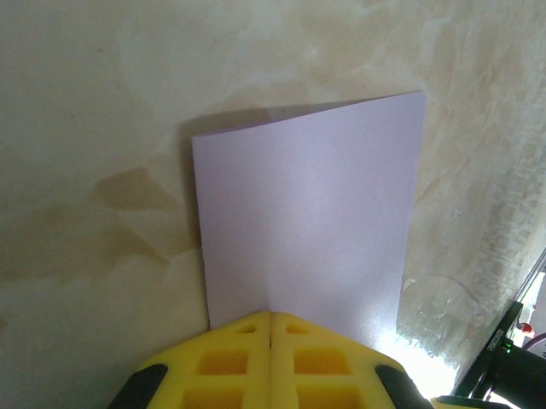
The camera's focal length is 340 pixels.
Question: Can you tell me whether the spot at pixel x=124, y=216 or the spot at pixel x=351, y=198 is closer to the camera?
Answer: the spot at pixel x=124, y=216

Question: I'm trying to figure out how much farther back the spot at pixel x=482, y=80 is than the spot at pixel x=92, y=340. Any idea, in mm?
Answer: 95 mm

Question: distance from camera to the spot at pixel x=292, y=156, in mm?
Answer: 82 mm

